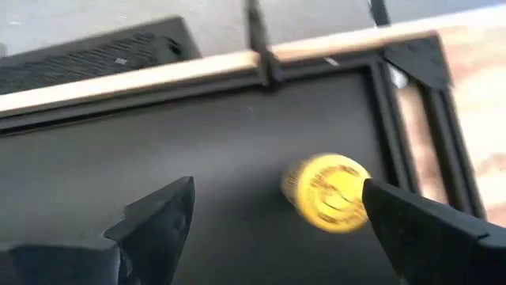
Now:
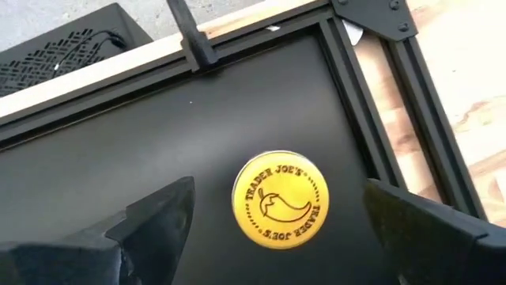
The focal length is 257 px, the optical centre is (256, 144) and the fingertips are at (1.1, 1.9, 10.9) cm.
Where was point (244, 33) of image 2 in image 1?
[308, 62]
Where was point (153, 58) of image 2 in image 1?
[227, 69]
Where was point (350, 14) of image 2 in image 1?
[397, 61]
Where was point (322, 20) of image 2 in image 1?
[374, 62]
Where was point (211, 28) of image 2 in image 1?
[281, 53]
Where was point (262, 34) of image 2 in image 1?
[323, 65]
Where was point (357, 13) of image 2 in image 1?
[403, 61]
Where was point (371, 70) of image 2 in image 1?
[407, 110]
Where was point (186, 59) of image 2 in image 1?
[257, 75]
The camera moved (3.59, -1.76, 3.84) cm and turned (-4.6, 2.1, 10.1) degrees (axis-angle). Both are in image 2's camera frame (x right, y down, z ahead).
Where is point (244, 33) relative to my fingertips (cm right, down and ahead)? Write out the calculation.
In image 1: (308, 62)
Lens distortion: small
Corrected for the turn = (308, 62) rotated by (4.6, -2.1, -10.1) degrees = (282, 32)
Shift in x = 282 - 244 = 38 px
Pixels from centre = 282 - 256 = 26 px
Depth = (focal length · move right - pixels from centre · move ahead) / shift = (257 · 3.59 - 26 · 3.84) / 38 = (922.63 - 99.84) / 38 = 822.79 / 38 = 21.7 cm
Right of the camera = (x - centre x) · depth / focal length = (244 - 256) · 21.7 / 257 = -1.0 cm
Down from the camera = (y - centre y) · depth / focal length = (33 - 144) · 21.7 / 257 = -9.4 cm
From the fingertips = (right, down, depth) - fingertips = (-1.0, -9.4, 21.7) - (1.1, 1.9, 10.9) = (-2.1, -11.3, 10.8) cm
Would closing now pinch that exact spot? no
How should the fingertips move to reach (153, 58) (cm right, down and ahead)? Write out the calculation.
In image 1: (227, 69)
Lens distortion: small
Corrected for the turn = (227, 69) rotated by (4.6, -2.1, -10.1) degrees = (202, 53)
Shift in x = 202 - 153 = 49 px
Pixels from centre = 202 - 256 = -54 px
Depth = (focal length · move right - pixels from centre · move ahead) / shift = (257 · 3.59 - (-54) · 3.84) / 49 = (922.63 - (-207.36)) / 49 = 1129.99 / 49 = 23.1 cm
Right of the camera = (x - centre x) · depth / focal length = (153 - 256) · 23.1 / 257 = -9.3 cm
Down from the camera = (y - centre y) · depth / focal length = (58 - 144) · 23.1 / 257 = -7.7 cm
From the fingertips = (right, down, depth) - fingertips = (-9.3, -7.7, 23.1) - (1.1, 1.9, 10.9) = (-10.4, -9.6, 12.2) cm
Would closing now pinch that exact spot? no
